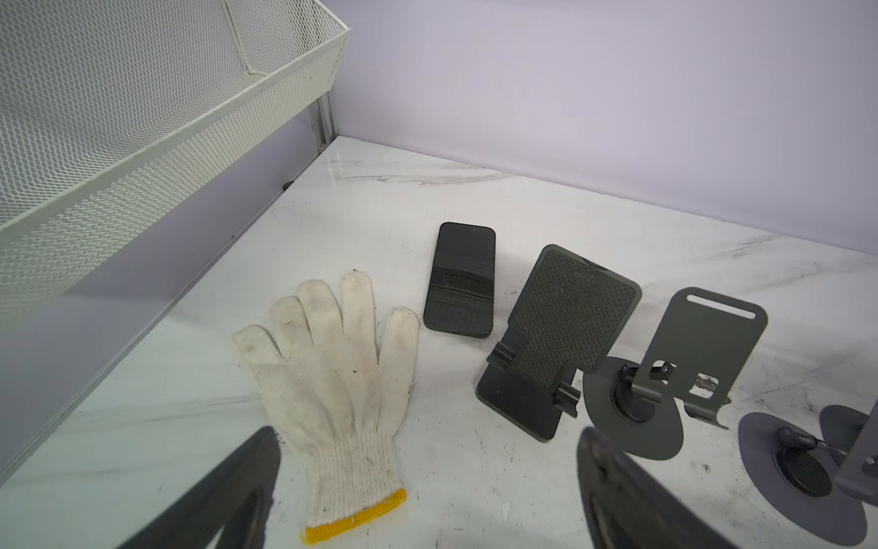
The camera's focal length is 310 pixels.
Operator: Is the width of the phone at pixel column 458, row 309 shorter than 3.2 cm? Yes or no?
Robot: No
Operator: If the robot picked up the glove and carried it over to the phone, would it move up or down in the image?
Robot: Up
